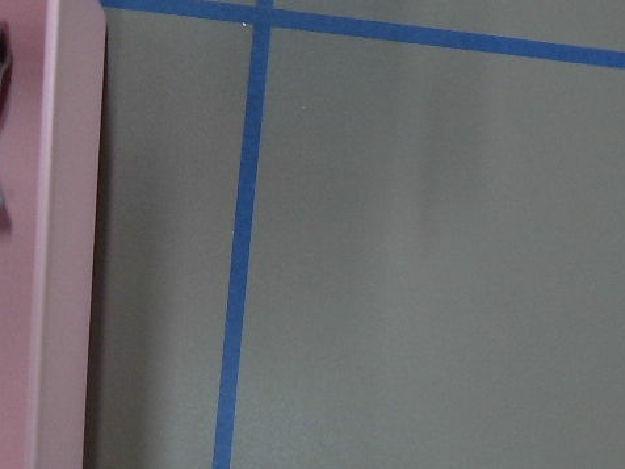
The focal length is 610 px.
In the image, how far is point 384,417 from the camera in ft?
1.17

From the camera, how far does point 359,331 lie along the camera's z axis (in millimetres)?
355

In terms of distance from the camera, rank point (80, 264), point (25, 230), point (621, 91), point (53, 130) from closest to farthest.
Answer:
point (53, 130)
point (80, 264)
point (25, 230)
point (621, 91)

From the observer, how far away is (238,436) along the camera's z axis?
35.1 cm

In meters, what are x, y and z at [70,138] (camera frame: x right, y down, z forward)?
(-0.109, -0.043, 0.276)

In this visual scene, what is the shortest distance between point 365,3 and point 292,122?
0.08 m

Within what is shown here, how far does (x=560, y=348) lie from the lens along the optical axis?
1.191 ft

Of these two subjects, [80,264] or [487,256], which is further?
[487,256]

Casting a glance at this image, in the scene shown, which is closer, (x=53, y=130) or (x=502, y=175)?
(x=53, y=130)

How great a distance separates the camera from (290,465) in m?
0.35

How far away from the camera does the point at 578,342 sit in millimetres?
364

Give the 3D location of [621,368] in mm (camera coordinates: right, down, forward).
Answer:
(190, 82, 366)

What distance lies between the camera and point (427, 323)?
0.36m

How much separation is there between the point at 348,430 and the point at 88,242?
7.14 inches

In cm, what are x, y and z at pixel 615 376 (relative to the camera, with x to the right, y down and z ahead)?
(18.5, 8.7, 36.6)

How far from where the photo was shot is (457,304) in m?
0.36

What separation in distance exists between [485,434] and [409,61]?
0.743ft

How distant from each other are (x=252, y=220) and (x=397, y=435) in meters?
0.15

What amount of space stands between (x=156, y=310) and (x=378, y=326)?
128 millimetres

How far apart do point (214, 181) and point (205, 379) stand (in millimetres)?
113

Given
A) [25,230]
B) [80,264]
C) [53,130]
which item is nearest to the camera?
[53,130]

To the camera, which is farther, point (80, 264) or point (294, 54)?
point (294, 54)

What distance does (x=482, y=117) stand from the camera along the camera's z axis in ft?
1.18
